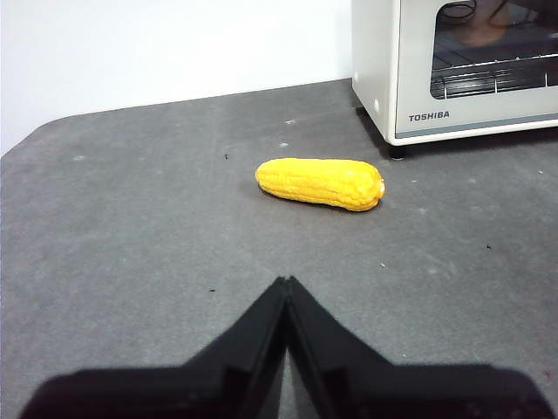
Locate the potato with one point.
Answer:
(485,36)

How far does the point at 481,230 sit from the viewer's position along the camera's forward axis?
33.0cm

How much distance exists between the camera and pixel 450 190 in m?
0.385

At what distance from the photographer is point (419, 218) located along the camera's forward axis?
0.354 metres

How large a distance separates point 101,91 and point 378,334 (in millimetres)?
677

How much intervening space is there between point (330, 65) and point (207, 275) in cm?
53.4

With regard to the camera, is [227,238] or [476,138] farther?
[476,138]

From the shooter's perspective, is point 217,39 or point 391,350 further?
point 217,39

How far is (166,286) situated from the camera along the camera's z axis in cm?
32.0

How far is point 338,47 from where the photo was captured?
711 millimetres

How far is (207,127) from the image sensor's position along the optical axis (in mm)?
613

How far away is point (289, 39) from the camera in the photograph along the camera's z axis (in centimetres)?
69.7

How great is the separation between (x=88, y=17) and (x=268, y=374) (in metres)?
0.739

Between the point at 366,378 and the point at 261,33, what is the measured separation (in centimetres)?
71.5

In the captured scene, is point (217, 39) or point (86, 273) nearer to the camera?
point (86, 273)

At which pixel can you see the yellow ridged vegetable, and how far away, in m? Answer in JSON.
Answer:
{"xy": [321, 182], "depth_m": 0.367}

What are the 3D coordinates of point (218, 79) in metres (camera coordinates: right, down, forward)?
(-0.123, -0.238, 0.726)

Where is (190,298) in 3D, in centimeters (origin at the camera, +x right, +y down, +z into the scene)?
(-7.3, 6.8, 30.5)

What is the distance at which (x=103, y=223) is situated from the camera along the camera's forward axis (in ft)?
1.355
